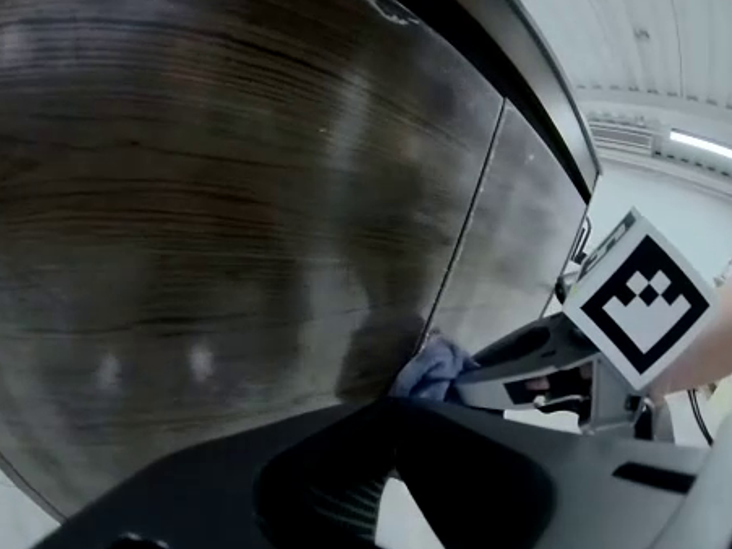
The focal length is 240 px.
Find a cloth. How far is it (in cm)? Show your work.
Position in the image: (432, 366)
Edge pixels: (411, 359), (448, 389)
Span in pixels = sqrt((448 - 411)^2 + (389 - 359)^2) = 48 px
Actual span ≈ 4.1 cm
Distance = focal length * actual span / span in pixels = 240 * 4.1 / 48 = 20.5 cm
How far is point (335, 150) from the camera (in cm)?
11.7
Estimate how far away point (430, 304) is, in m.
0.227
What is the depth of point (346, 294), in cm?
16.5
